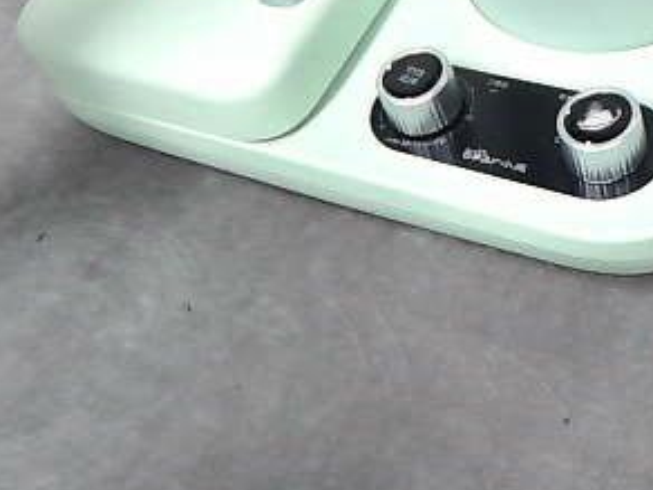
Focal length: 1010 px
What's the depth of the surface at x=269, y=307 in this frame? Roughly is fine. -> About 19 inches
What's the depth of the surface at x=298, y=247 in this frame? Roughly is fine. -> About 20 inches
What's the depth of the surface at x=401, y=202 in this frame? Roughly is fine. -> About 17 inches
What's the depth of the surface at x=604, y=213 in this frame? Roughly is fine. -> About 15 inches
